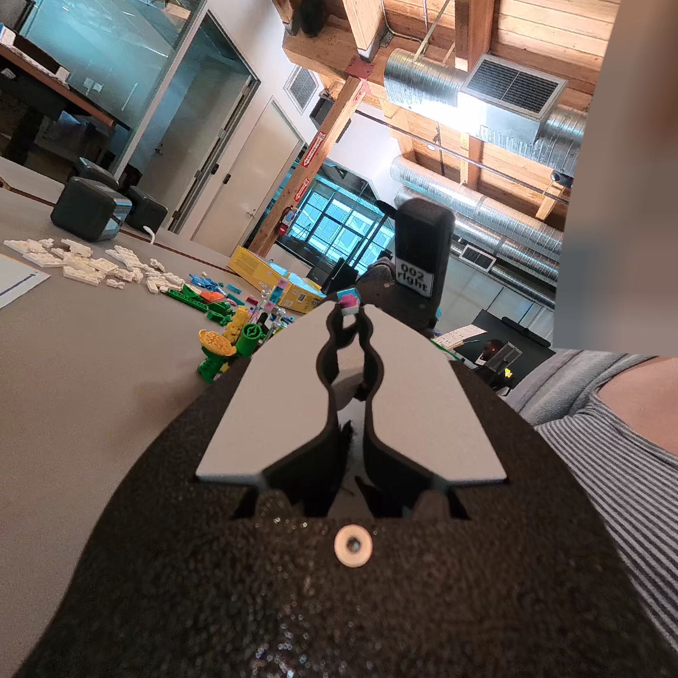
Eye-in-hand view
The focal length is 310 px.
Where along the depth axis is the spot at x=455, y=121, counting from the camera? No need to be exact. Depth: 274 centimeters.
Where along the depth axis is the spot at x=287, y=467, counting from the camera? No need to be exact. Depth: 7 centimeters.
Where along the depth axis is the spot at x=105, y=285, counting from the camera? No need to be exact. Depth: 30 centimeters.
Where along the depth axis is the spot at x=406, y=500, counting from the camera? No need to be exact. Depth: 7 centimeters.
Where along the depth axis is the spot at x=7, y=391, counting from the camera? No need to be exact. Depth: 15 centimeters.
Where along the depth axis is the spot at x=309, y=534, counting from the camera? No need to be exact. Depth: 5 centimeters.
